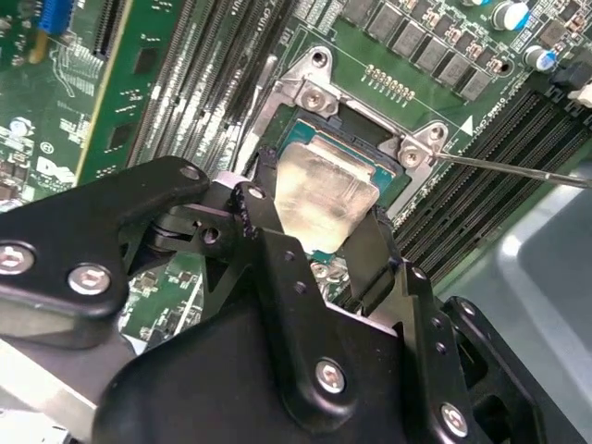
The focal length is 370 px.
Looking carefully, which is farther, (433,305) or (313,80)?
(313,80)

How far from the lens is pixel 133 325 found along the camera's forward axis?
0.215 meters

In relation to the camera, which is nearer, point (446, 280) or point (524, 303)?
point (524, 303)

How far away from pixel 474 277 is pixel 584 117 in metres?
0.084

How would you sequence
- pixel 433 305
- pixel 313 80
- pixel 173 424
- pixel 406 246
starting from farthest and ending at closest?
pixel 406 246
pixel 313 80
pixel 433 305
pixel 173 424

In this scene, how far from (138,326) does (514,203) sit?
21.0cm

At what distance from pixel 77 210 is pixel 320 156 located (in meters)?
0.087

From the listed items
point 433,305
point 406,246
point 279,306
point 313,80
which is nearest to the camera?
point 279,306

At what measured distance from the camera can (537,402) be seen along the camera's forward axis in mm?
86

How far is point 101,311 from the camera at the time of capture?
5.7cm

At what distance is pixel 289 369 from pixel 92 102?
0.443 feet

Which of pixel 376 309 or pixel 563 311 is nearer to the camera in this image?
pixel 376 309

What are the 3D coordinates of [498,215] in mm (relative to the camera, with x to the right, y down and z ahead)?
(94, -2, 168)

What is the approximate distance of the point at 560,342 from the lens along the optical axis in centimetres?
13.5

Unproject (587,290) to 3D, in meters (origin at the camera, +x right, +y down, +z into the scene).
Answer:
(0.110, 0.026, 0.136)

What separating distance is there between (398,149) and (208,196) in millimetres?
82

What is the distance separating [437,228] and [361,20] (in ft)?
0.318

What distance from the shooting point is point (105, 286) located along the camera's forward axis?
61 mm

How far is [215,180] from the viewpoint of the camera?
0.120m

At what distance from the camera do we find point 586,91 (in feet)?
0.406

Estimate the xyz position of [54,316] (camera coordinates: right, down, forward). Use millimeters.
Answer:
(-36, 14, 54)

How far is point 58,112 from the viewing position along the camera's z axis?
5.76 inches

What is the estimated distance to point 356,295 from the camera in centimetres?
13.4
